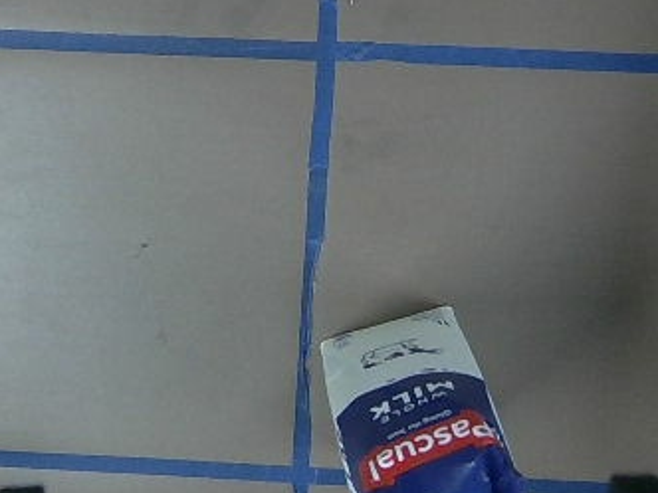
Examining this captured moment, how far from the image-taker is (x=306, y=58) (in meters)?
0.48

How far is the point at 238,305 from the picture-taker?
1.666ft

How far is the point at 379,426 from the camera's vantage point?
37.6cm

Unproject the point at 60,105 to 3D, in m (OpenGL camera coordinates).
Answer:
(-0.142, 0.074, -0.476)

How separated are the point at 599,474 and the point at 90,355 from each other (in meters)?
0.29

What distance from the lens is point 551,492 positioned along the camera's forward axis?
1.777 ft

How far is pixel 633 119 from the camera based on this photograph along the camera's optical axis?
49.3 centimetres

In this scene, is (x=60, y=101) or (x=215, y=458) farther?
(x=215, y=458)

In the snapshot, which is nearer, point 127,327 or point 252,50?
point 252,50

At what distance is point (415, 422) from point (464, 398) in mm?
23

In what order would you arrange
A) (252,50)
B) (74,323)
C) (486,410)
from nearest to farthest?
1. (486,410)
2. (252,50)
3. (74,323)

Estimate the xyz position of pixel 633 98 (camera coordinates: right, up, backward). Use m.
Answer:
(0.158, 0.078, -0.490)

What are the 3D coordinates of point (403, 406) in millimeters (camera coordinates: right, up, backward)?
(29, -64, -380)

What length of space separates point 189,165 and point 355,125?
3.59 inches

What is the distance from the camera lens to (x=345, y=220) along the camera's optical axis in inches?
19.64

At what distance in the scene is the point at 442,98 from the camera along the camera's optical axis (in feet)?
1.59

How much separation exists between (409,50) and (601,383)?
8.34 inches

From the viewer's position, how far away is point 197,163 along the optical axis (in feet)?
1.60

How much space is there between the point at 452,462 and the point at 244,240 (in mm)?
195

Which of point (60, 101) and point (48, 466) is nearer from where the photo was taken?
point (60, 101)

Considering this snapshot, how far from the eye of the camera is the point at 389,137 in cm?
48.9

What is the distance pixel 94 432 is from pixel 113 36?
0.729 feet

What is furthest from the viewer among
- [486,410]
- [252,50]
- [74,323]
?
[74,323]
